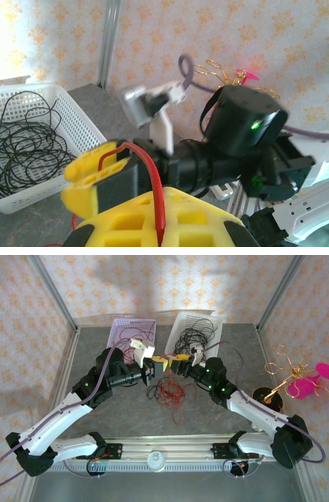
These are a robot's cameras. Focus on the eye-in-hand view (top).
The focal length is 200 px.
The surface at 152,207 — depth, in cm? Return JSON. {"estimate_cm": 7}
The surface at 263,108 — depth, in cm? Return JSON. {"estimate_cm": 19}
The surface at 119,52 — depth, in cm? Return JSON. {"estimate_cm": 83}
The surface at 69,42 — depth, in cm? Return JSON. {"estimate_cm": 69}
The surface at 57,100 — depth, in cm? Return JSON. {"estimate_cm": 62}
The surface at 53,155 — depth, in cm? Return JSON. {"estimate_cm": 53}
